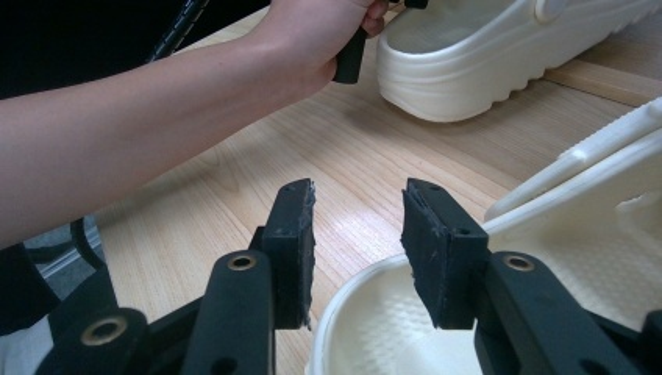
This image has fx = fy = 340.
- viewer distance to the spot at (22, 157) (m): 0.190
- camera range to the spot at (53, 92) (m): 0.206
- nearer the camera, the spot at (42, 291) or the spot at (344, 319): spot at (344, 319)
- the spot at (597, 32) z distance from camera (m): 0.222
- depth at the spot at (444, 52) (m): 0.200
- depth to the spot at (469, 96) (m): 0.219
